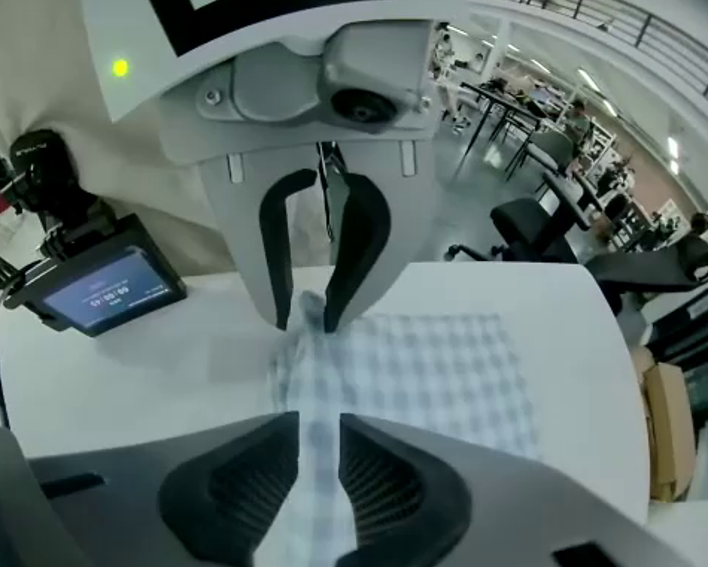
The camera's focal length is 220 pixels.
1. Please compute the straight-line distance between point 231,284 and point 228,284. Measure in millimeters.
3 mm
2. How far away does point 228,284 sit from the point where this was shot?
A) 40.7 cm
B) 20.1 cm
B
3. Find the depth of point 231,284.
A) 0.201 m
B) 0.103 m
A
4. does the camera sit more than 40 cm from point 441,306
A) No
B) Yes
A
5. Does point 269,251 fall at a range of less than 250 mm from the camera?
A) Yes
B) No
A
